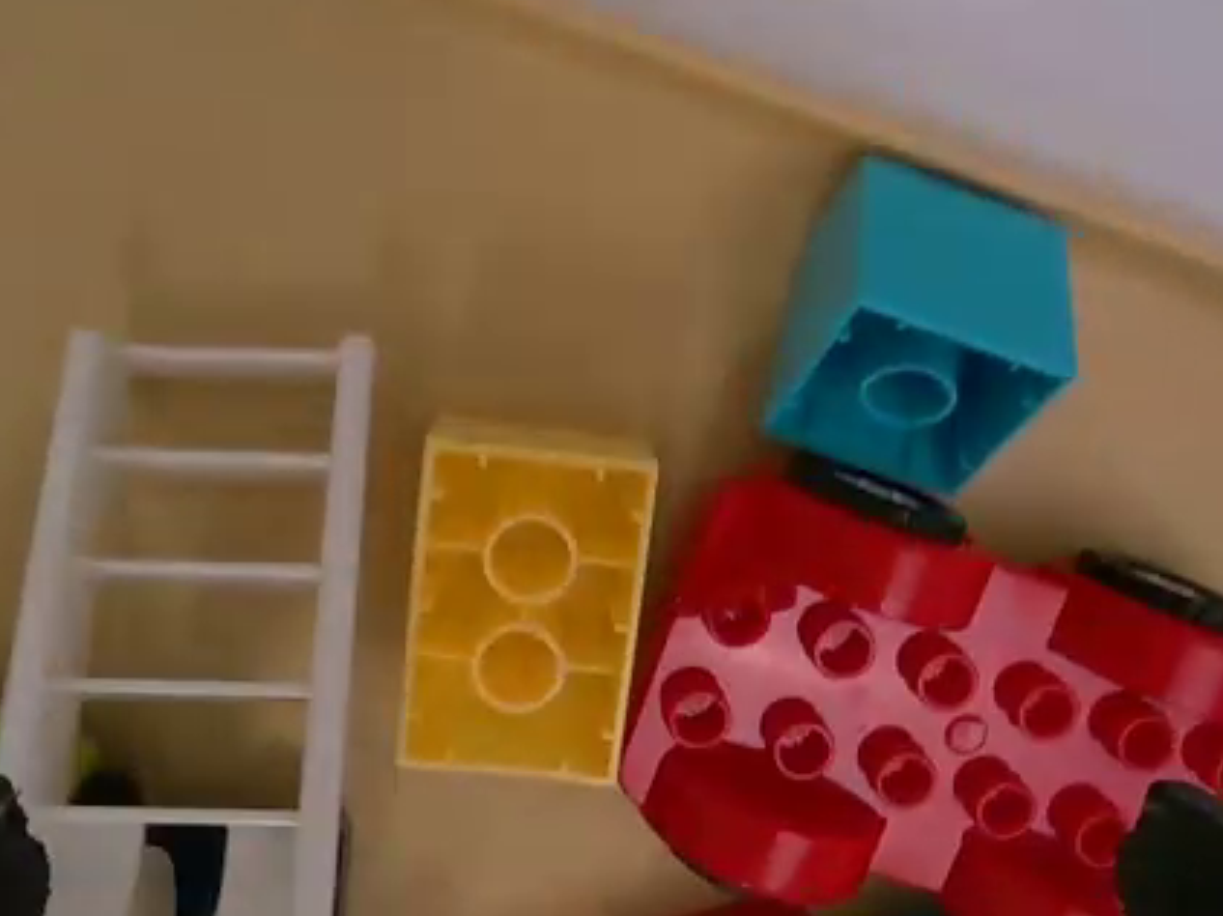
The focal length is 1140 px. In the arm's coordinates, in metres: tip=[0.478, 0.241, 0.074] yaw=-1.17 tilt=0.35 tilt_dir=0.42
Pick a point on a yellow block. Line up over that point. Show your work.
Yellow block: pixel (523, 607)
Spot straight below the gripper: (578, 620)
Error right in the picture ≈ -0.008 m
Error up in the picture ≈ 0.002 m
Picture right, in the arm's axes = (cos(yaw), sin(yaw)) = (cos(-1.17), sin(-1.17)) = (0.390, -0.921)
Picture up, in the arm's axes = (-sin(yaw), cos(yaw)) = (0.921, 0.390)
Move = error right × picture right + error up × picture up = -0.008 × (0.390, -0.921) + 0.002 × (0.921, 0.390) = (-0.001, 0.008) m
Goal = tip + move = (0.478, 0.241) + (-0.001, 0.008) = (0.477, 0.249) m
Length of the move = √((-0.001)² + 0.008²) = 0.008 m
Lined up before moving (within 0.02 m)? 0.008 < 0.02, so yes
